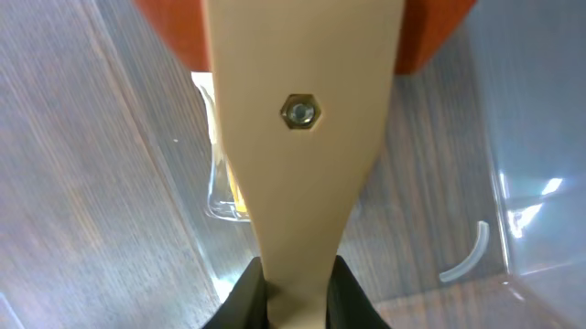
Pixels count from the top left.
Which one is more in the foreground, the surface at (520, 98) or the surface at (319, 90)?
surface at (319, 90)

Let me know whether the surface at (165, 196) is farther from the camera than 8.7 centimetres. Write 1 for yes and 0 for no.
1

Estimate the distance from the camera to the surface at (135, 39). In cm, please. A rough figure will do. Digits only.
15

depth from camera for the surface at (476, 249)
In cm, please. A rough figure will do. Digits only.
16

